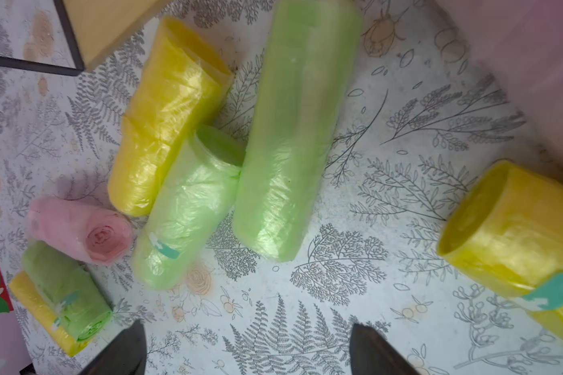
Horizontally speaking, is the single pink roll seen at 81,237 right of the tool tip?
no
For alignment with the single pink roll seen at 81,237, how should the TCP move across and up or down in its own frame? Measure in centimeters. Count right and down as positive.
(-15.9, 6.5)
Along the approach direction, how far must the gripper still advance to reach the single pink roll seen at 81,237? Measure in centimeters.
15.1
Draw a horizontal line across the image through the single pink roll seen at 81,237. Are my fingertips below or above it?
below
